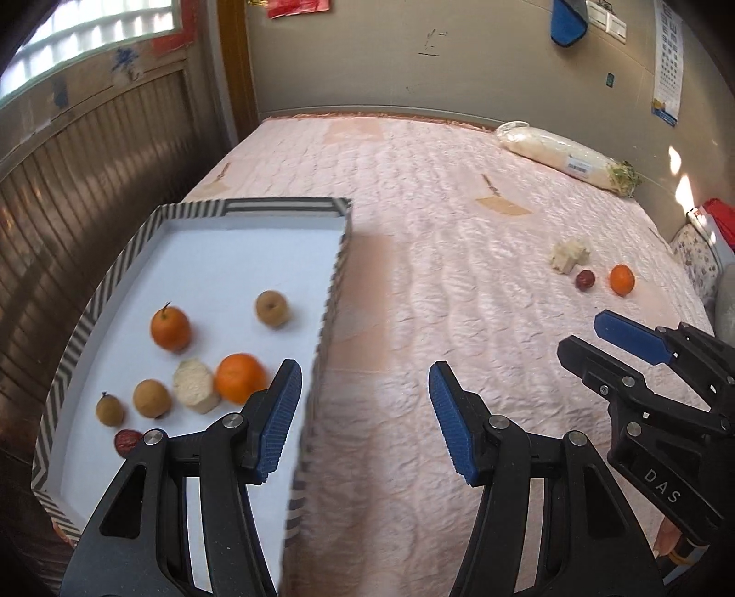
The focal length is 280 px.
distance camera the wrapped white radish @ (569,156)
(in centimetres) Around 36 cm.
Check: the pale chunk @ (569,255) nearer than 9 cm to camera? no
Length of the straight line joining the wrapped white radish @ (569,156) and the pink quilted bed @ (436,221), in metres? Approximately 0.35 m.
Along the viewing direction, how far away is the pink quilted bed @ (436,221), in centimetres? About 28 cm.
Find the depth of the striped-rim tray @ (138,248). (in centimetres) Close to 22 cm.
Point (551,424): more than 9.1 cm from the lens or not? yes
